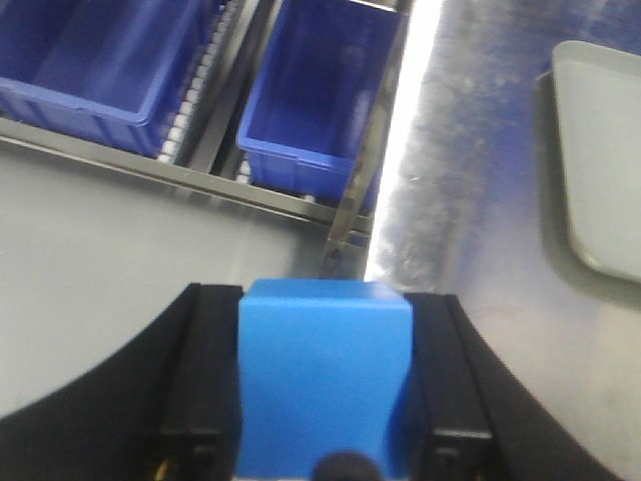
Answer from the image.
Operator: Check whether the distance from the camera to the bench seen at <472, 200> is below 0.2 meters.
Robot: No
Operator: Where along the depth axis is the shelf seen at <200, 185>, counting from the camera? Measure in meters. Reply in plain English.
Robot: The estimated depth of the shelf seen at <200, 185> from the camera is 1.011 meters.
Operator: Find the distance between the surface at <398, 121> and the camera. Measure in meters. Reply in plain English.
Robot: The scene depth at the surface at <398, 121> is 0.389 meters.
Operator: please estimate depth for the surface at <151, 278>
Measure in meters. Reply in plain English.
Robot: Judging by eye, the surface at <151, 278> is 1.093 meters from the camera.
